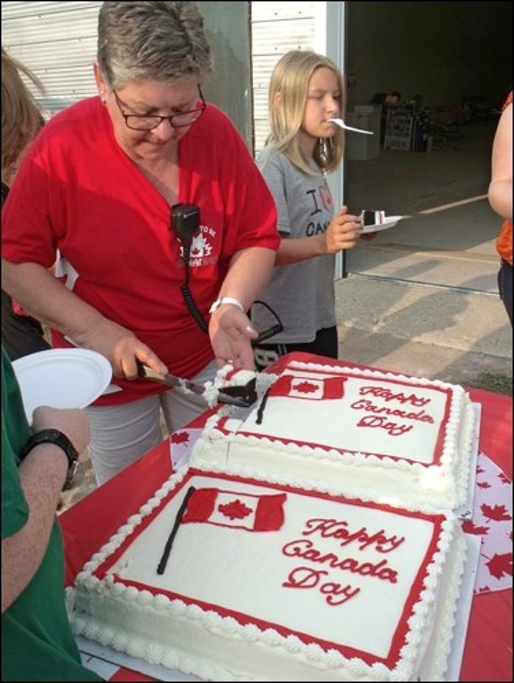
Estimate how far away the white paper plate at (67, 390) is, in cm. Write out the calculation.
Opposite edges: (20, 392), (111, 366)
Real size ≈ 18.5 cm
Apparent size = √((111 − 20)² + (392 − 366)²) = 95 px
Focal length ≈ 640 px
Depth = focal length × real size ÷ apparent size = 640 × 18.5 ÷ 95 = 124.6 cm
